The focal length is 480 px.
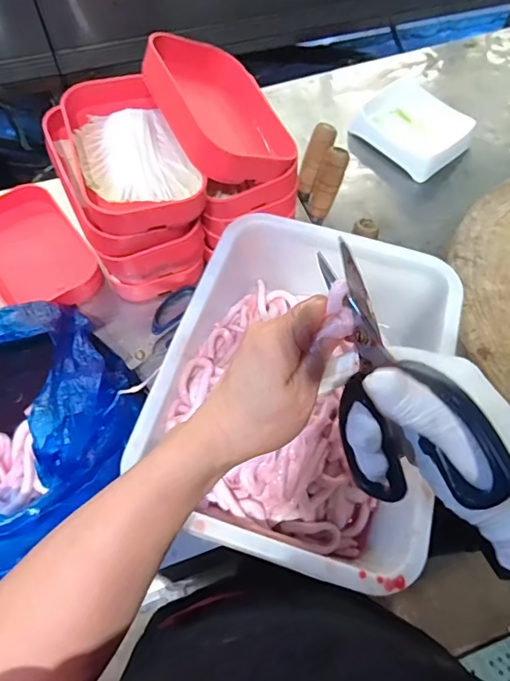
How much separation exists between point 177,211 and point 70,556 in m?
0.332

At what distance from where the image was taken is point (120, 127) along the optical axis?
1.722 feet

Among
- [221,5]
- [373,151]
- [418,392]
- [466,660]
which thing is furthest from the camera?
[221,5]

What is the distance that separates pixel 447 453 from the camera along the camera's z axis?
255mm

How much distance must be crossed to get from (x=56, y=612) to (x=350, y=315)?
9.16 inches

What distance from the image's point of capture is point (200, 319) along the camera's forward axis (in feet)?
1.593

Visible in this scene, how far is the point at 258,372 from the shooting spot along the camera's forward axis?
28.0 centimetres

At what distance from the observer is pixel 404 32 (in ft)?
7.113

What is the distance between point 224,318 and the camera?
55.1 centimetres

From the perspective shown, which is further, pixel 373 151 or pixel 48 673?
pixel 373 151

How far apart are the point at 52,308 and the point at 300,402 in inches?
14.09

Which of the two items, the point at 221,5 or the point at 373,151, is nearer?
the point at 373,151

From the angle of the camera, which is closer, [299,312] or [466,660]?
[299,312]

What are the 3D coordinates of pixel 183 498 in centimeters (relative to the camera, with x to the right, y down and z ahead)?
(-4.2, 9.3, 28.2)

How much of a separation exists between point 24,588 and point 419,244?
62.1 centimetres

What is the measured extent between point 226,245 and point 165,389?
169mm

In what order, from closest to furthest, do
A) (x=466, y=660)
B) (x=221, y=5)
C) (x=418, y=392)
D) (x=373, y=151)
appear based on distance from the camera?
(x=418, y=392)
(x=466, y=660)
(x=373, y=151)
(x=221, y=5)

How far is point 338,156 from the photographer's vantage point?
610mm

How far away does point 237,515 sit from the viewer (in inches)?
16.20

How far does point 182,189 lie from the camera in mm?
498

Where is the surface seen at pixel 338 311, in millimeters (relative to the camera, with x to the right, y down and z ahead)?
(51, -17, 291)

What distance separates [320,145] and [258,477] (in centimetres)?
44.8

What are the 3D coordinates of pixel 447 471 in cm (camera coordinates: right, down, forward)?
(10.5, 7.2, 26.1)
